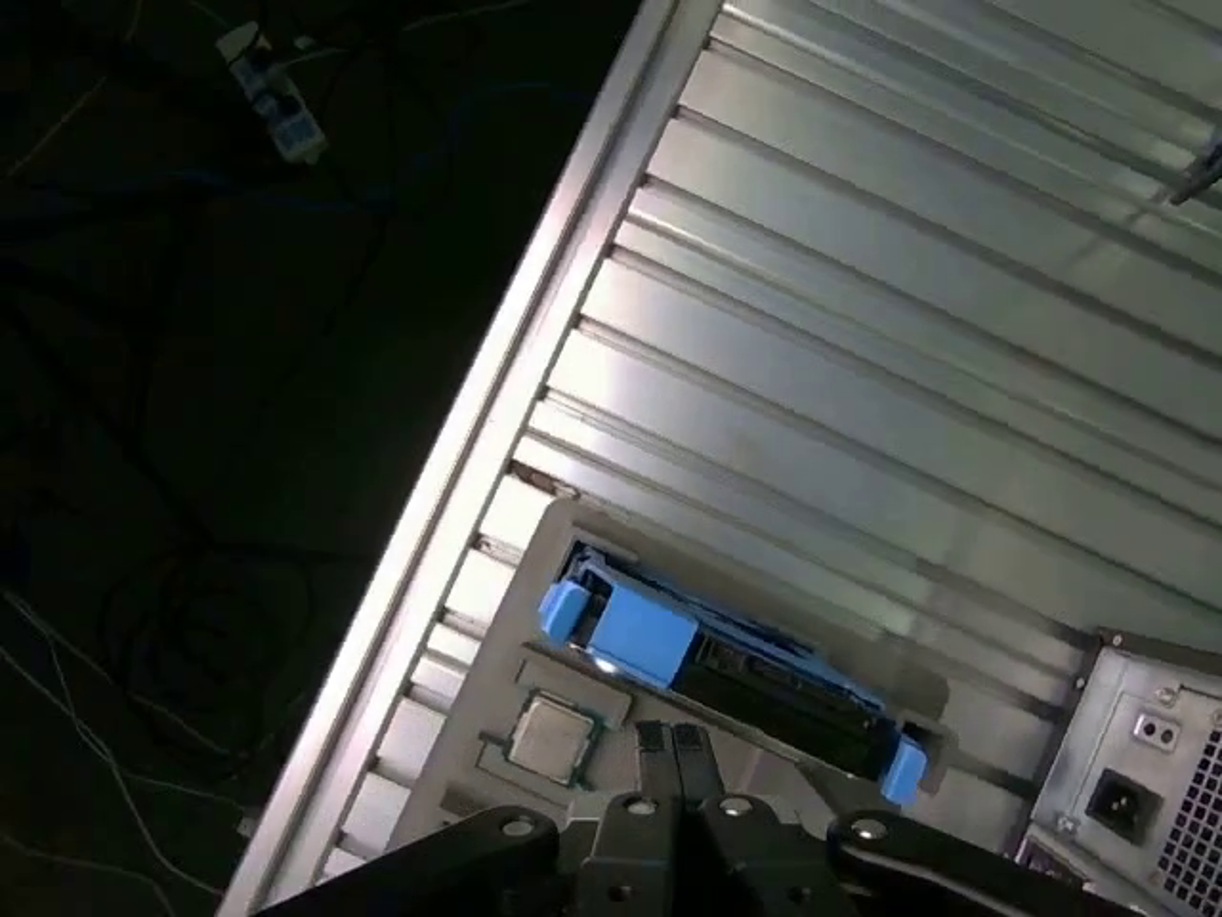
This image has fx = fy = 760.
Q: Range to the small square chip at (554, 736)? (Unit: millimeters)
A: 350 mm, roughly.
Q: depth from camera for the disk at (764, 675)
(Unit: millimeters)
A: Approximately 219 mm.
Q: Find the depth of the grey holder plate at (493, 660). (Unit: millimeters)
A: It's roughly 362 mm from the lens.
